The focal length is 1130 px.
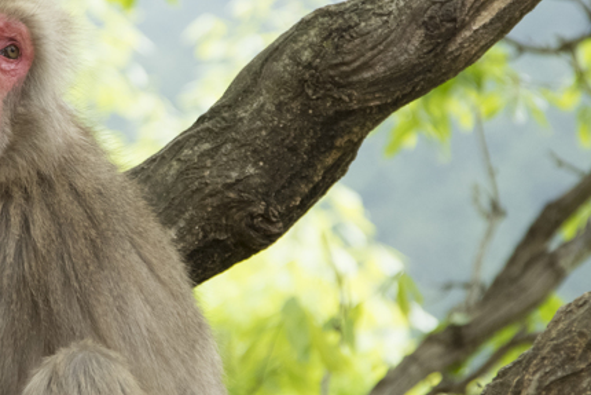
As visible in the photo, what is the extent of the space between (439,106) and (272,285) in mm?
3034

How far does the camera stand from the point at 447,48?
375cm

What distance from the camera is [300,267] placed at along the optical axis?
361 inches

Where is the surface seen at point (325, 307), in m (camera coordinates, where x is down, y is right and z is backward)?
(0.88, 0.23, -9.11)

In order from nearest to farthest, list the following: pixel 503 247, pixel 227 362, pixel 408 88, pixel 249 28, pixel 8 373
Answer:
1. pixel 8 373
2. pixel 408 88
3. pixel 227 362
4. pixel 249 28
5. pixel 503 247

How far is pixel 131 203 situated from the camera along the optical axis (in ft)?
12.1

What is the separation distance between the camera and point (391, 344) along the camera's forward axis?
9180 millimetres

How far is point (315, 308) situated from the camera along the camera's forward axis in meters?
9.04

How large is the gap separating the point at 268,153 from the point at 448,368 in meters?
2.41

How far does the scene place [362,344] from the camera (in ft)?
28.0

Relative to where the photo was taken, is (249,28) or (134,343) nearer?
(134,343)

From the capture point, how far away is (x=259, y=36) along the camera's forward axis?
10.4 meters

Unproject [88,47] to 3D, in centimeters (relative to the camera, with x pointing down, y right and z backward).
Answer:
(-58, -80, -433)

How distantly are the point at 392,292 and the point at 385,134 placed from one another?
7283 millimetres

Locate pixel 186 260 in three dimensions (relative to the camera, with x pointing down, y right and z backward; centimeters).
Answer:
(23, -40, -412)

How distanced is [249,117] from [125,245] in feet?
2.43

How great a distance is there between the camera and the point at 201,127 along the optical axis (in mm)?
4116

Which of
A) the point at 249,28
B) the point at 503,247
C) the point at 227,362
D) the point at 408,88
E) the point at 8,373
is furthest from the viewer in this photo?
the point at 503,247

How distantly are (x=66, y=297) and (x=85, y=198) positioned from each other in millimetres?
353

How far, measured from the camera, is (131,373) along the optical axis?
3175mm

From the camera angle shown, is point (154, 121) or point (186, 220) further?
point (154, 121)

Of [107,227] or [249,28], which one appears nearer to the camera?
[107,227]

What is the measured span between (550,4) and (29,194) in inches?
593
